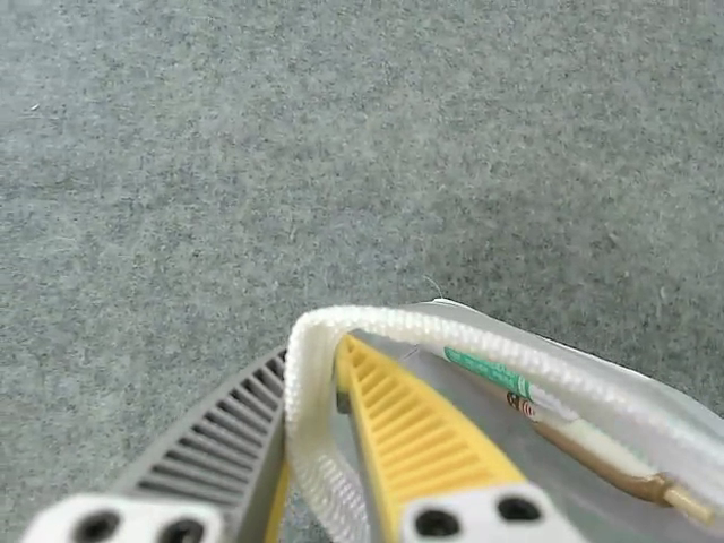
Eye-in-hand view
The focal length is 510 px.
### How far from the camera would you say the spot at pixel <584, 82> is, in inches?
13.8 inches

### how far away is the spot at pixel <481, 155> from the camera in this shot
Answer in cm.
32.7 centimetres

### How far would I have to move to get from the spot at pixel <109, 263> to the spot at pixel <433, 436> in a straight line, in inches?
9.5 inches

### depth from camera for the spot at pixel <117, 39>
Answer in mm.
316 millimetres

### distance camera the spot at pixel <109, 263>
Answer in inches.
11.2 inches

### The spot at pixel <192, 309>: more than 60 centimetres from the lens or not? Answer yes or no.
No

